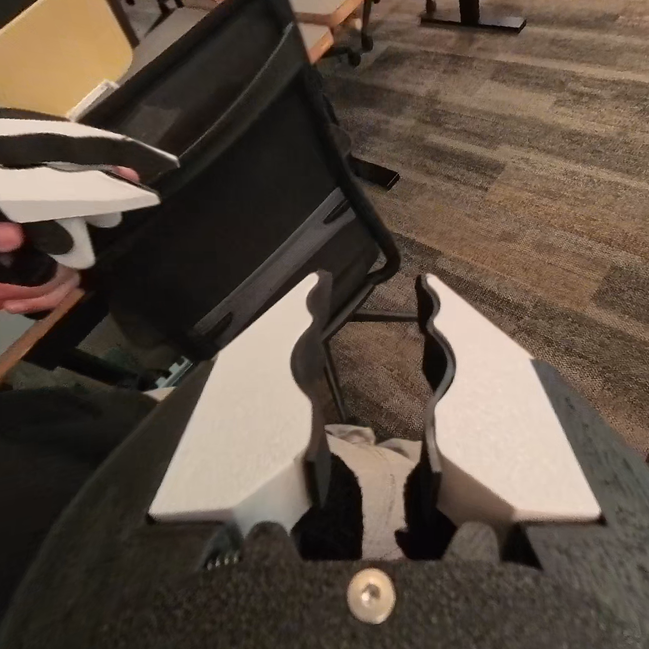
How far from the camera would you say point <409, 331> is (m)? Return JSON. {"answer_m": 1.305}
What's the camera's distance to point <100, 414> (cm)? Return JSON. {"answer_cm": 29.5}
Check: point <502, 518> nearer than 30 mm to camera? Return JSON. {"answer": false}
